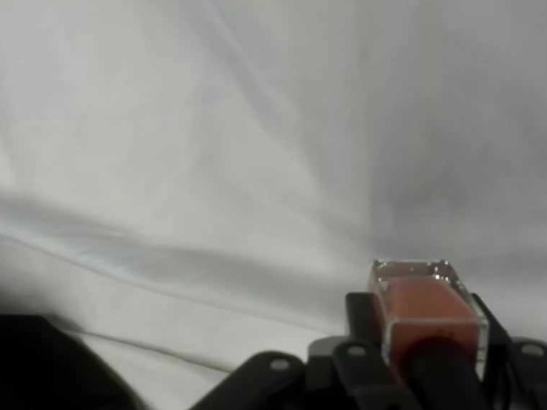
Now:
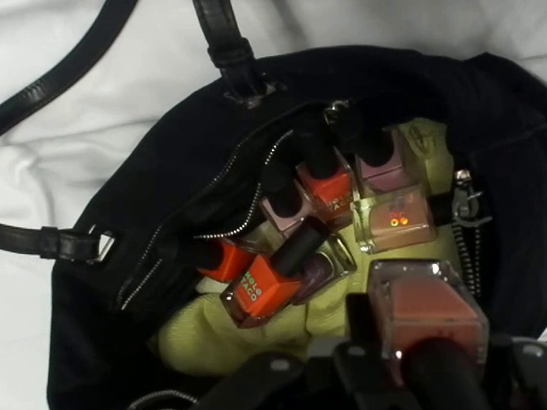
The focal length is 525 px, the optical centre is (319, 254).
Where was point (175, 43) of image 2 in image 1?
out of view
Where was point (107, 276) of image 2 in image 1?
out of view
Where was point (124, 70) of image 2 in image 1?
out of view
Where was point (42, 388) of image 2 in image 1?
out of view
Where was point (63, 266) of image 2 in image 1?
out of view
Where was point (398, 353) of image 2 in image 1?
moved
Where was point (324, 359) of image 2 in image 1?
on the gripper
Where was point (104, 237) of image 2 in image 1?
out of view
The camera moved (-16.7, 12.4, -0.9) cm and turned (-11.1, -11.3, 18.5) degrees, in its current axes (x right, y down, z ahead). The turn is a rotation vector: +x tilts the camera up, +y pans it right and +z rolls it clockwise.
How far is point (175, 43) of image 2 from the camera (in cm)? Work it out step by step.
Same point in image 1: out of view, so can't triangulate
Depth by eye ≈ 31.7 cm
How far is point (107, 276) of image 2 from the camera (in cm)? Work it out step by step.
Same point in image 1: out of view, so can't triangulate
Depth by eye ≈ 28.8 cm
